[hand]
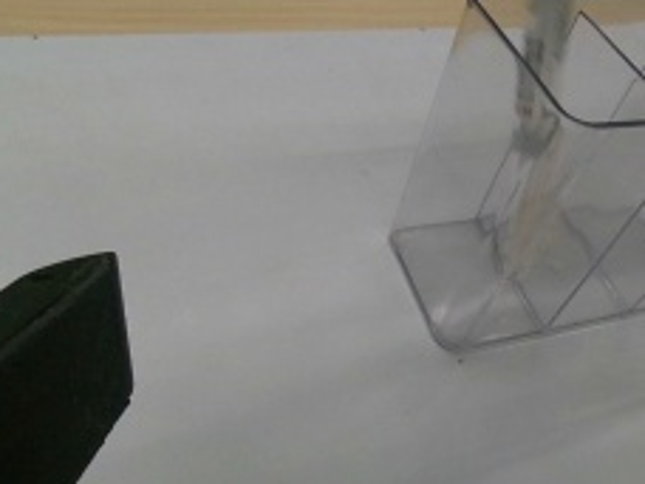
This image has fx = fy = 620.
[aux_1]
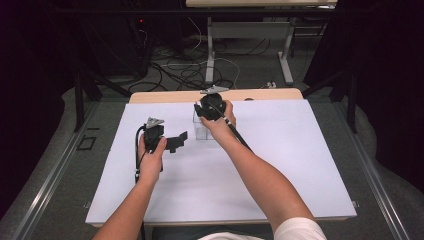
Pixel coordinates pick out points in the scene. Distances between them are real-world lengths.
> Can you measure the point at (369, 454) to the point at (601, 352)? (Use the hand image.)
roughly 10.1 centimeters
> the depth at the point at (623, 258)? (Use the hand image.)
roughly 19.5 centimeters
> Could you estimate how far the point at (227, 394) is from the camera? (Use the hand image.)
roughly 19.2 centimeters
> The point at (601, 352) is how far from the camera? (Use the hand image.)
roughly 22.1 centimeters
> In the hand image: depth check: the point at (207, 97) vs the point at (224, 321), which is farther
the point at (207, 97)
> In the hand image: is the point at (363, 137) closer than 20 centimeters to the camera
no
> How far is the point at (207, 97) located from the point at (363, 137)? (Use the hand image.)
roughly 7.2 centimeters
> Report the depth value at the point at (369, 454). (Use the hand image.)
roughly 18.5 centimeters
